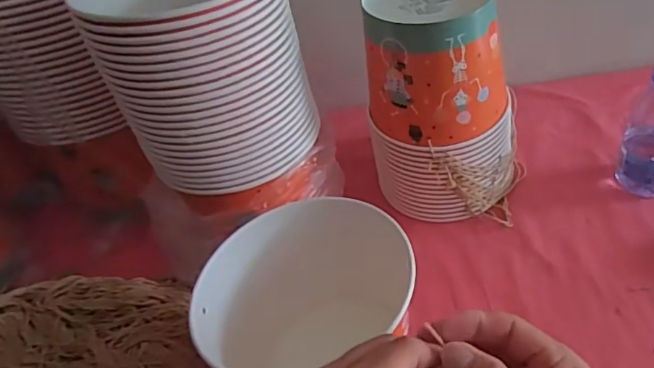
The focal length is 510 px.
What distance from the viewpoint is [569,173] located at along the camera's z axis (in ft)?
1.907

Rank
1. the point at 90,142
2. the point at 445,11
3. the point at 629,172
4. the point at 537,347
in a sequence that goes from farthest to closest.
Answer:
the point at 90,142, the point at 629,172, the point at 445,11, the point at 537,347

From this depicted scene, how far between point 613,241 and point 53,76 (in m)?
0.580

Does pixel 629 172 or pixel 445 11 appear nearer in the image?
pixel 445 11

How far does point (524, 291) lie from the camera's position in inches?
19.55

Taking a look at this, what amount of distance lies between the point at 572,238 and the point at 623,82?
32.2 cm

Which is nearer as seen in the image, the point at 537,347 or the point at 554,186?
the point at 537,347

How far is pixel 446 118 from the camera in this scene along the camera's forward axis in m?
0.488

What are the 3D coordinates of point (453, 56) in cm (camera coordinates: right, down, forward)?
(11.8, -11.8, 45.0)

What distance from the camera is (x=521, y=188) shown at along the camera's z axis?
57.9 cm

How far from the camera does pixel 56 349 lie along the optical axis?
1.670ft

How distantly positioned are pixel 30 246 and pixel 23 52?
9.52 inches

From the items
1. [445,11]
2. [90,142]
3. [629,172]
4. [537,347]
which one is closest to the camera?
[537,347]

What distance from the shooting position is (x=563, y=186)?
0.568 metres

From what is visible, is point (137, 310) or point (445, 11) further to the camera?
point (137, 310)

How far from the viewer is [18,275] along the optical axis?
65.3 centimetres

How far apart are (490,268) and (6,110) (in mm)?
522

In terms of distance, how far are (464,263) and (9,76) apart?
46.7 centimetres

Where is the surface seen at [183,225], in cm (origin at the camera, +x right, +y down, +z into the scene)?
(-13.3, 3.8, 55.8)

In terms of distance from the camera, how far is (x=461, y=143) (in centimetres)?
50.7

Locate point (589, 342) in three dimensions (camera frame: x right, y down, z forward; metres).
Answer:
(0.241, 0.146, 0.443)

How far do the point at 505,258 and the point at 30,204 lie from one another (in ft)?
1.764

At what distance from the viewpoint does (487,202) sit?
0.556 m
